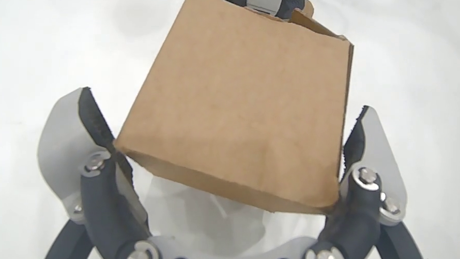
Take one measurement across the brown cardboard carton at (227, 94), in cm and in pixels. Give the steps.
True size ≈ 8.6 cm
Edges: (152, 65), (342, 138)
Size in pixels = √((342 − 152)² + (138 − 65)²) = 204 px
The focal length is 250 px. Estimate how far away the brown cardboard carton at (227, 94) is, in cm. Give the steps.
Distance from the camera = focal length × true size ÷ size in pixels = 250 × 8.6 ÷ 204 = 10.5 cm
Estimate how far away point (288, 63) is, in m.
0.113
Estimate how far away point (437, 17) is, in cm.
25.9
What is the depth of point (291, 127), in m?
0.101
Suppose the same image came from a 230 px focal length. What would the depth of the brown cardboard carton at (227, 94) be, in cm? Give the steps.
Distance from the camera = focal length × true size ÷ size in pixels = 230 × 8.6 ÷ 204 = 9.7 cm
